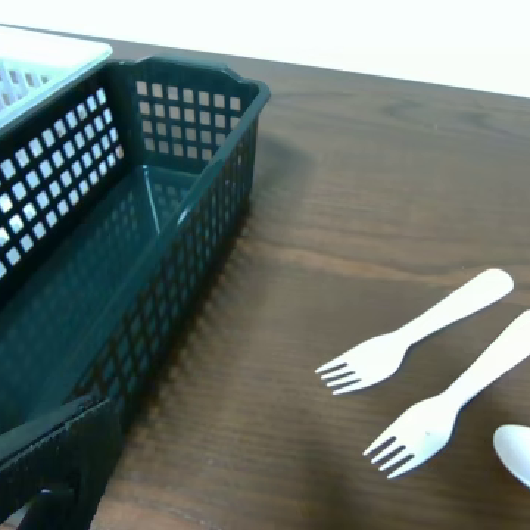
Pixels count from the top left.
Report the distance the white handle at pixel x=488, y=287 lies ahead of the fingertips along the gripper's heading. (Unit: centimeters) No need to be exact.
22 centimeters
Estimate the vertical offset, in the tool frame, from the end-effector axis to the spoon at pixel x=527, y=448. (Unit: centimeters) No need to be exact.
down 12 centimeters
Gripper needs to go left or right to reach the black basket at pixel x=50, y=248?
left
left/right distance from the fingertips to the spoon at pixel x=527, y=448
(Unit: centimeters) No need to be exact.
right 10 centimeters
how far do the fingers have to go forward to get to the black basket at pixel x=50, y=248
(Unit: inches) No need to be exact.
8 inches
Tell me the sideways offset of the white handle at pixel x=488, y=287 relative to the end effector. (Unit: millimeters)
right 101 millimeters
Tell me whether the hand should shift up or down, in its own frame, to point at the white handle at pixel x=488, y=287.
down
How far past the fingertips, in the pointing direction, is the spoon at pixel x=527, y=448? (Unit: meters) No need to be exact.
0.11 meters
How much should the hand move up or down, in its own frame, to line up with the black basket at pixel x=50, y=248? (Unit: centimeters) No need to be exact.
down 5 centimeters
